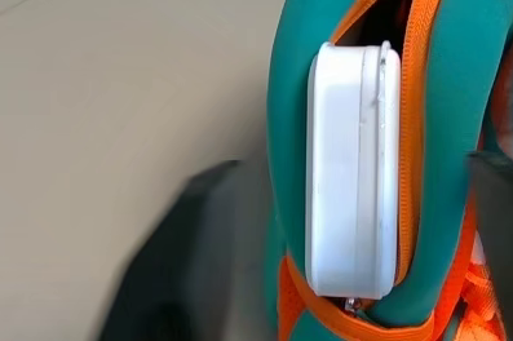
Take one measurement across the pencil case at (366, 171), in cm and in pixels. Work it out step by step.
Actual size: about 2.9 cm
Edges: (307, 171), (399, 172)
Size in the image = sqrt((399 - 307)^2 + (172 - 171)^2) = 92 px
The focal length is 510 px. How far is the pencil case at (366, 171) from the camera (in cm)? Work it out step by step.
Depth = focal length * actual size / size in the image = 510 * 2.9 / 92 = 16.1 cm
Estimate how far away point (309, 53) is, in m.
0.172
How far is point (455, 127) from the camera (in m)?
0.160
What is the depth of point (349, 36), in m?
0.181
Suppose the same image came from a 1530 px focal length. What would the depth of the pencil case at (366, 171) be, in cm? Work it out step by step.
Depth = focal length * actual size / size in the image = 1530 * 2.9 / 92 = 48.2 cm
